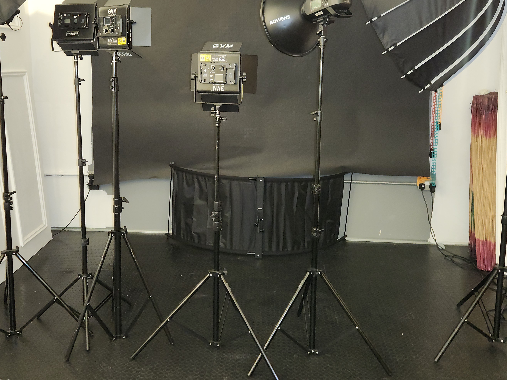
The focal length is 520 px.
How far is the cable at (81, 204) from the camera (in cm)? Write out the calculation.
Endpoints: (89, 189), (60, 232)
Real size ≈ 44.5 cm
Size in pixels = √((89 − 60)² + (232 − 189)²) = 52 px
Depth = focal length × real size ÷ size in pixels = 520 × 44.5 ÷ 52 = 445.0 cm
